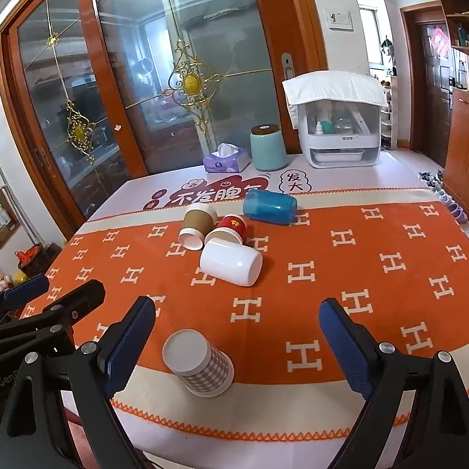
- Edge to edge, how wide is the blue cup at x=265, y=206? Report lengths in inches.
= 2.6
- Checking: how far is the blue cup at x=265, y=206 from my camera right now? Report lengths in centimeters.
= 47.5
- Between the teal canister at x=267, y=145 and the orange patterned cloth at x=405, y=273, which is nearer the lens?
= orange patterned cloth
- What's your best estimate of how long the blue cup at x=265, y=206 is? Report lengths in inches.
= 4.5
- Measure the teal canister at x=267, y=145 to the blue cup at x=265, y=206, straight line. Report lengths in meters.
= 0.282
